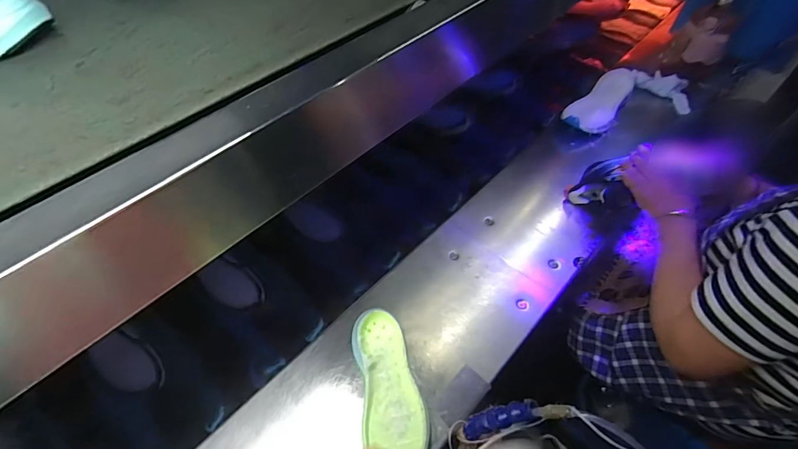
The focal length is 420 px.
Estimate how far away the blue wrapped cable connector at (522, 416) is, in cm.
49.3
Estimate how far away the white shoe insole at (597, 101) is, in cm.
100.3
